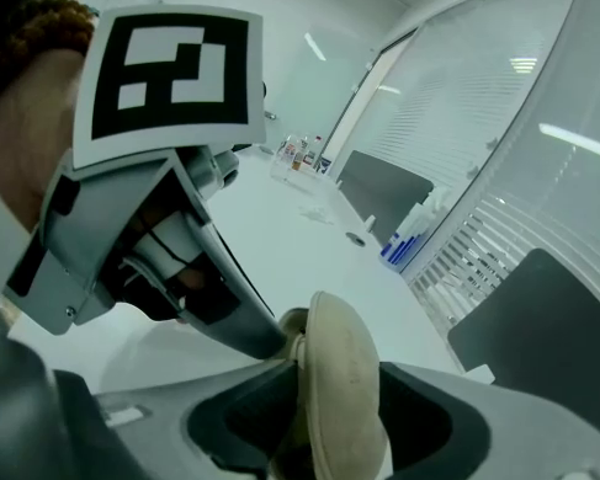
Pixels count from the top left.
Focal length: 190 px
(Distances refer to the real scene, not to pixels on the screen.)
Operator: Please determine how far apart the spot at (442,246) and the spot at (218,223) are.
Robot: 509 mm.
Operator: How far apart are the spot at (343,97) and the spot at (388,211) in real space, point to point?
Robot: 2239 mm.
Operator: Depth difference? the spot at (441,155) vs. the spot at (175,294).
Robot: 394 mm.
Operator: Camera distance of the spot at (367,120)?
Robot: 1183 mm.
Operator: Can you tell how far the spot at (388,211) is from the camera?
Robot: 599 mm.
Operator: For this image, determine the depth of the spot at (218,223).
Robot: 332 mm.
